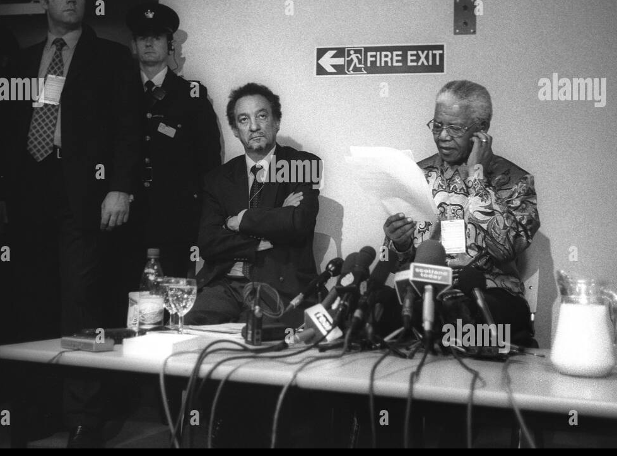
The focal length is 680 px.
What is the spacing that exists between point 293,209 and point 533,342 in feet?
3.56

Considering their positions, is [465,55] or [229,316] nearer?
[229,316]

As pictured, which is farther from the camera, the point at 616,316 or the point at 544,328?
the point at 544,328

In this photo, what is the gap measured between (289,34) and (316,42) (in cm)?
15

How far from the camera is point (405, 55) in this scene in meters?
3.26

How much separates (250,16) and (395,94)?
2.80 feet

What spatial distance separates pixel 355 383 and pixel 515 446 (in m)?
0.71

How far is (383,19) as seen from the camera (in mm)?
3282

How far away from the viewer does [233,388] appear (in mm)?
1595

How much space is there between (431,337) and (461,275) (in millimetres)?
173

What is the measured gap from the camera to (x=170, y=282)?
1.83 m

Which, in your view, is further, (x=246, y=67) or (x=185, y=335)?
(x=246, y=67)

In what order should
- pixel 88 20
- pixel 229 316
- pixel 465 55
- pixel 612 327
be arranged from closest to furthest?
pixel 612 327 → pixel 229 316 → pixel 465 55 → pixel 88 20

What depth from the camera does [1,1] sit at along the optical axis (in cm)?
369

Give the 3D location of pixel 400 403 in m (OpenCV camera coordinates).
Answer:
(0.17, 0.32, 1.26)

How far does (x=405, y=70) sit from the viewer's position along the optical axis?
128 inches

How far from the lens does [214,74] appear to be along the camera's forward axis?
3.45 metres

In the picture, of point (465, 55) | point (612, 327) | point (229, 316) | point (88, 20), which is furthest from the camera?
point (88, 20)

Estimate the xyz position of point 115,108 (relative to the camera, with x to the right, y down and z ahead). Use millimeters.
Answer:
(-841, -520, 2907)

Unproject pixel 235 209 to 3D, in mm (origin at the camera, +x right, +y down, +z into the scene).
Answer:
(-327, -82, 2993)

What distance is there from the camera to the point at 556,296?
10.3ft

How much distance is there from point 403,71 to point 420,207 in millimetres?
1374

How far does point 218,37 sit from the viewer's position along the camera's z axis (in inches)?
136
